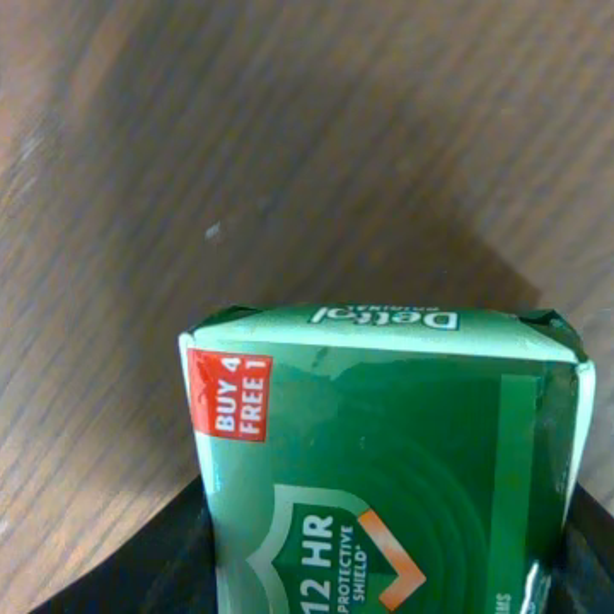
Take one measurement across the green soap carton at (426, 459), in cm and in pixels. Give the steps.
Physical size ~ 4.5 cm
Endpoints: (200, 459), (579, 459)
Size in the image = 579 - 200 = 379 px
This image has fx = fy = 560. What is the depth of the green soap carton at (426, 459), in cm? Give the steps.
Distance from the camera = focal length * physical size / size in the image = 560 * 4.5 / 379 = 6.6 cm
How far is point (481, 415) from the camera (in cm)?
6.4
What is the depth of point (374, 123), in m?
0.090
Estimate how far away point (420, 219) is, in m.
0.092
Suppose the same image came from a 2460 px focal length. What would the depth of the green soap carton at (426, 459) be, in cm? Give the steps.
Distance from the camera = focal length * physical size / size in the image = 2460 * 4.5 / 379 = 29.2 cm
